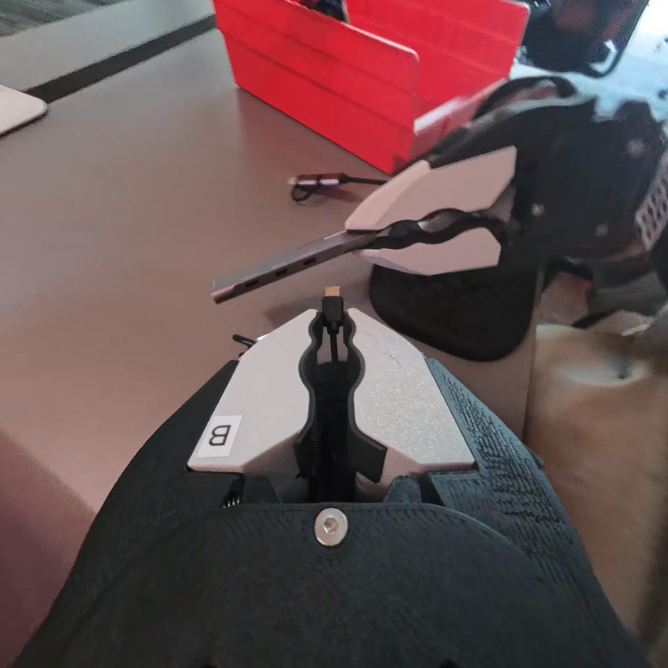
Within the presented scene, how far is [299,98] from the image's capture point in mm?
321

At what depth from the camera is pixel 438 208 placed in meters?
0.155

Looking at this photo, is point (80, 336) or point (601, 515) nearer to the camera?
point (601, 515)

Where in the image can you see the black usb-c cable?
(332, 307)

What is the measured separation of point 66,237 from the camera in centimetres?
23.3

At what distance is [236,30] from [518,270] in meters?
0.401

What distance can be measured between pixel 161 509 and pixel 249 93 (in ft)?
1.589

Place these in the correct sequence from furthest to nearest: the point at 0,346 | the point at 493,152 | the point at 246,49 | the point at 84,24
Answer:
the point at 84,24 → the point at 246,49 → the point at 0,346 → the point at 493,152

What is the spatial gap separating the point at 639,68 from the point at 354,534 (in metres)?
4.270

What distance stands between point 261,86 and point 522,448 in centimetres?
45.8

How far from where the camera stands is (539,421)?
185 millimetres

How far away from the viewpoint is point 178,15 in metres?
0.488

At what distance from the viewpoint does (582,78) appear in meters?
1.453

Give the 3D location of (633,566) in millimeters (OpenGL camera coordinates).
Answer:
(147, -115, -138)

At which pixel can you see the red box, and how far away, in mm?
(325, 72), 276 mm

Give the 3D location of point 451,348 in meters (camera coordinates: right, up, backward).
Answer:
(0.085, -0.011, -0.204)

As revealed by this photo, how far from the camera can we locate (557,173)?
0.139 meters

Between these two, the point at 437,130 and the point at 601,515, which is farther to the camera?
the point at 437,130

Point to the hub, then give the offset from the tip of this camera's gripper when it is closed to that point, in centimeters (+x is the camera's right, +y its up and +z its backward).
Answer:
(278, 269), offset (-3.2, 2.8, -2.1)

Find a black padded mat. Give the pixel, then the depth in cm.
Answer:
(452, 314), 20.3 cm

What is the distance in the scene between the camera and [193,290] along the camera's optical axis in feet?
0.716
